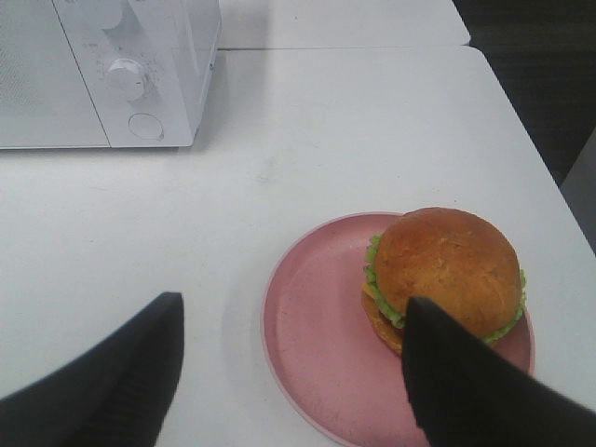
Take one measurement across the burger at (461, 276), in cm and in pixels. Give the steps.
Real span ≈ 11.4 cm
Endpoints: (362, 286), (522, 270)
Span in pixels = sqrt((522 - 362)^2 + (286 - 270)^2) = 161 px
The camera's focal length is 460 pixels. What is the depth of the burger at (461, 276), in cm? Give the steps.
Depth = focal length * real span / span in pixels = 460 * 11.4 / 161 = 32.6 cm
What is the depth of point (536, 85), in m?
1.867
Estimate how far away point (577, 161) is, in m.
1.241
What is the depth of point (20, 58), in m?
0.450
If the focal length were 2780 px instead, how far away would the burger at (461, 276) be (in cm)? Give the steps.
Depth = focal length * real span / span in pixels = 2780 * 11.4 / 161 = 196.8 cm
